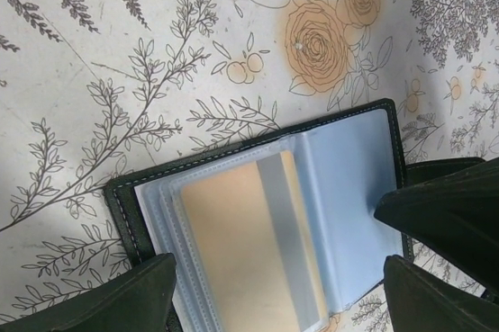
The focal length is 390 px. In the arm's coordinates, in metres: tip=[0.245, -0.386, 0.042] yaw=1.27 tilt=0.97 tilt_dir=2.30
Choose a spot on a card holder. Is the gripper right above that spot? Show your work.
Card holder: at (256, 208)
Where the gripper would land: (248, 251)
Error right in the image ≈ 0.004 m
Error up in the image ≈ 0.018 m
Image right, in the arm's axes = (cos(yaw), sin(yaw)) = (cos(1.27), sin(1.27)) = (0.296, 0.955)
Image up, in the arm's axes = (-sin(yaw), cos(yaw)) = (-0.955, 0.296)
Move = error right · image right + error up · image up = 0.004 · (0.296, 0.955) + 0.018 · (-0.955, 0.296) = (-0.016, 0.009) m
Target = tip + move = (0.245, -0.386) + (-0.016, 0.009) = (0.229, -0.377) m
Length of the move = √((-0.016)² + 0.009²) = 0.018 m
Lined up (within 0.02 m)? 0.018 < 0.02, so yes
